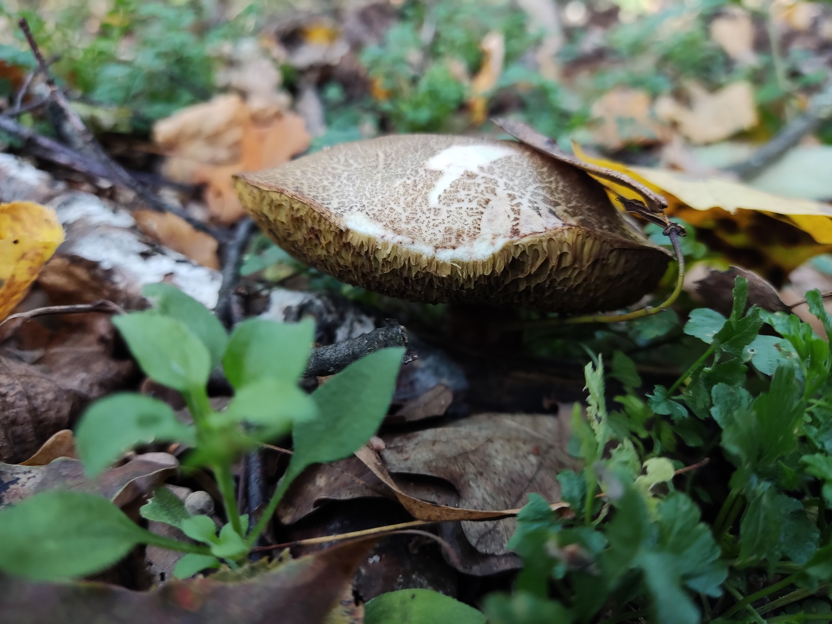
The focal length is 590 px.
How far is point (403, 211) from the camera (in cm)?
8.8
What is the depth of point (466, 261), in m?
0.084
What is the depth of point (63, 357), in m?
0.100
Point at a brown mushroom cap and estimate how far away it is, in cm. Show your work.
Position in the image: (455, 224)
Opposite edges: (239, 188), (668, 258)
Size in pixels = sqrt((668 - 239)^2 + (258 - 188)^2) = 435 px
True size: about 6.7 cm
Distance from the camera = focal length * true size / size in pixels = 590 * 6.7 / 435 = 9.1 cm
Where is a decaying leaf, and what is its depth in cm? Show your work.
Position in the image: (487, 465)
Opposite edges: (382, 458), (573, 466)
Size in pixels = sqrt((573 - 382)^2 + (466 - 458)^2) = 191 px
True size: about 2.9 cm
Distance from the camera = focal length * true size / size in pixels = 590 * 2.9 / 191 = 9.0 cm
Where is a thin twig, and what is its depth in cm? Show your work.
Position in the image: (99, 150)
Opposite edges: (18, 21), (217, 239)
Size in pixels = sqrt((217 - 18)^2 + (239 - 21)^2) = 295 px
True size: about 6.8 cm
Distance from the camera = focal length * true size / size in pixels = 590 * 6.8 / 295 = 13.6 cm
